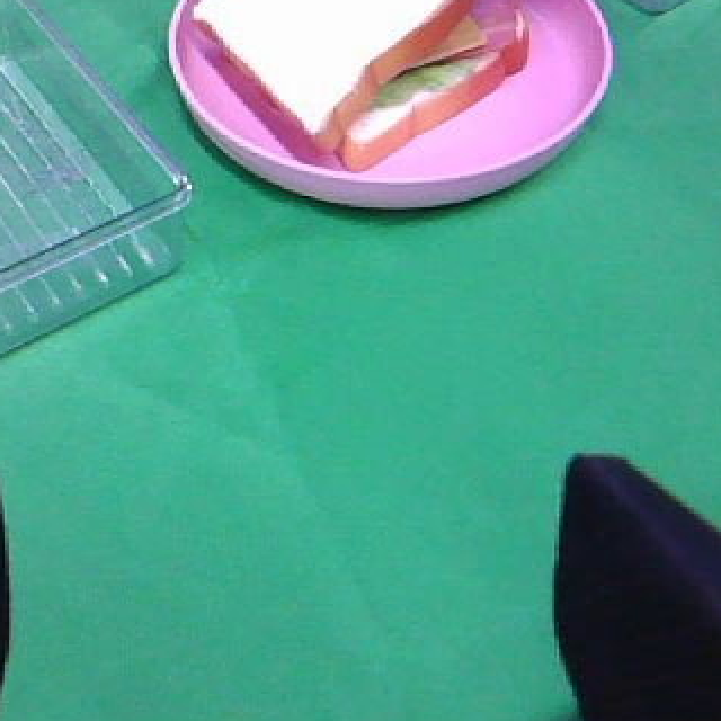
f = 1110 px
> How far is the plate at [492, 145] from the end effector fingertips? Report lengths in cm. No need to be exact.
42
